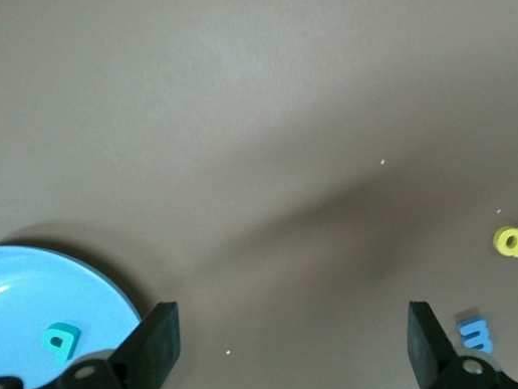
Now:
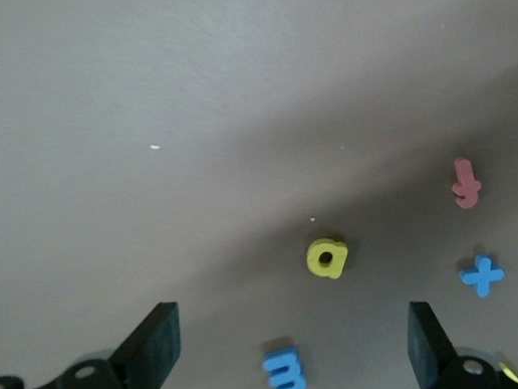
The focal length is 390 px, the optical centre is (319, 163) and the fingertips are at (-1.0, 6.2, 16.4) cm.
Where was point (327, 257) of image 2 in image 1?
[511, 240]
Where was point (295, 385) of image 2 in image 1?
[484, 346]
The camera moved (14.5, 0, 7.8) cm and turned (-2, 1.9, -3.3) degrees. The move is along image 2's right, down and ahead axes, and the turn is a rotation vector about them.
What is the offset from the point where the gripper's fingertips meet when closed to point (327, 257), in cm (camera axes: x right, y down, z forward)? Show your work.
In image 1: (511, 240)
Lens distortion: small
Corrected for the turn = (511, 240) rotated by (2, -1.9, 3.3) degrees = (490, 235)
Disparity in x = 490 - 327 = 163 px
Pixels from centre = 490 - 319 = 171 px
Depth = (focal length · move right - pixels from centre · move ahead) / disparity = (390 · 14.5 - 171 · 7.8) / 163 = (5655 - 1333.8) / 163 = 4321.2 / 163 = 26.5 cm
Right of the camera = (x - centre x) · depth / focal length = (327 - 319) · 26.5 / 390 = 0.5 cm
Down from the camera = (y - centre y) · depth / focal length = (257 - 163) · 26.5 / 390 = 6.4 cm
From the fingertips = (right, down, depth) - fingertips = (0.5, 6.4, 26.5) - (-1.0, 6.2, 16.4) = (1.5, 0.2, 10.1) cm
Between the fingers? no
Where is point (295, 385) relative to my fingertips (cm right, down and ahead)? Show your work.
In image 1: (484, 346)
Lens distortion: small
Corrected for the turn = (484, 346) rotated by (2, -1.9, 3.3) degrees = (456, 336)
Disparity in x = 456 - 295 = 161 px
Pixels from centre = 456 - 319 = 137 px
Depth = (focal length · move right - pixels from centre · move ahead) / disparity = (390 · 14.5 - 137 · 7.8) / 161 = (5655 - 1068.6) / 161 = 4586.4 / 161 = 28.5 cm
Right of the camera ≈ -1.7 cm
Down from the camera ≈ 16.4 cm
From the fingertips = (right, down, depth) - fingertips = (-1.7, 16.4, 28.5) - (-1.0, 6.2, 16.4) = (-0.7, 10.2, 12.1) cm
Between the fingers? no
